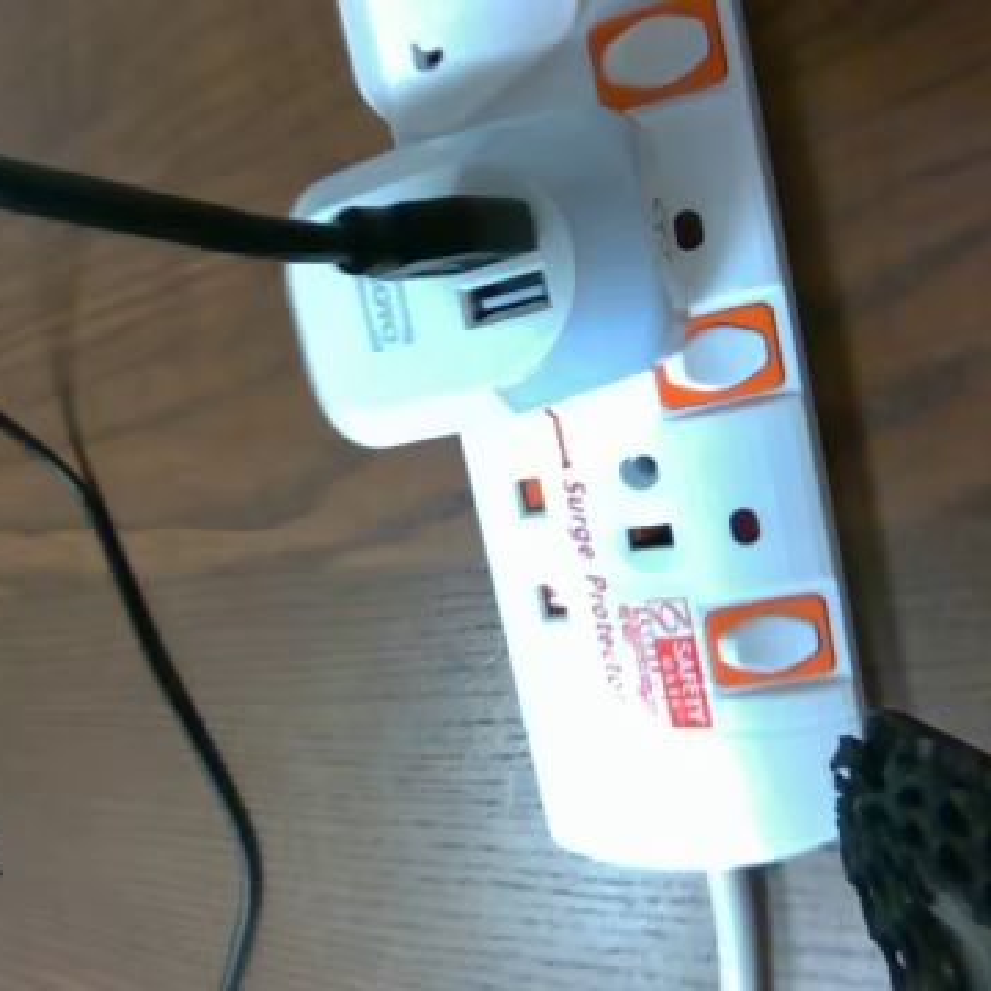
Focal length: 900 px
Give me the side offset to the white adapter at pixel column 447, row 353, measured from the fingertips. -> 0.5 in to the right, roughly.
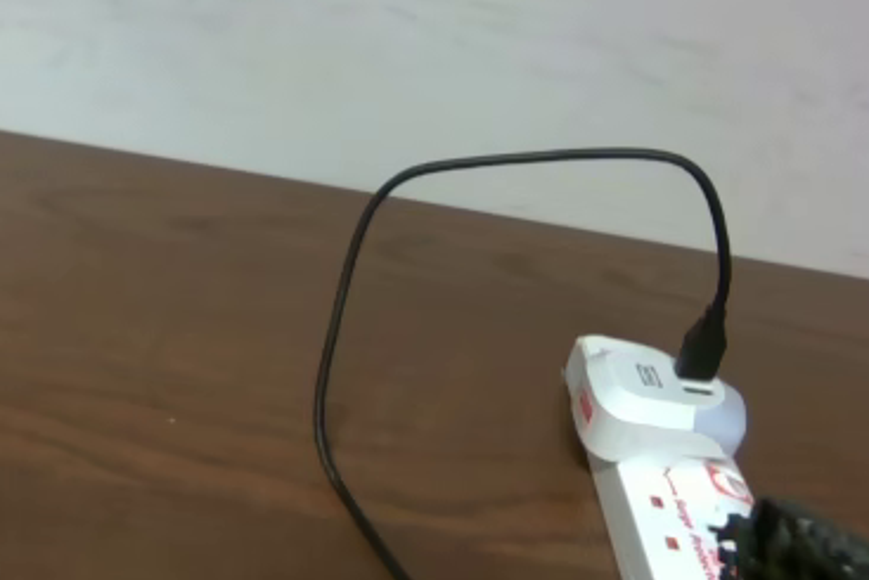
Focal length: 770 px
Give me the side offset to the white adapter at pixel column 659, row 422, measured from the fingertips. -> 5.4 in to the right, roughly.
